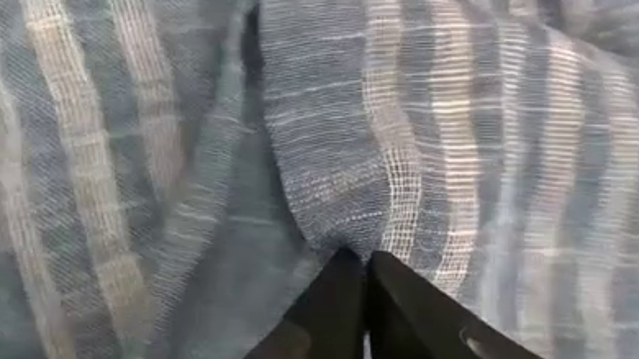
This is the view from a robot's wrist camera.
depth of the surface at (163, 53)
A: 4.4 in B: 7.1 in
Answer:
A
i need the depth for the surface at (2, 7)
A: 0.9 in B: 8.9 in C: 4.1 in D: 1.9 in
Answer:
C
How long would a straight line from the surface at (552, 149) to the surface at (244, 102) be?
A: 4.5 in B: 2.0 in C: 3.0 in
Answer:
C
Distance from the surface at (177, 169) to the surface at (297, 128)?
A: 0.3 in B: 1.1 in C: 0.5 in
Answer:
B
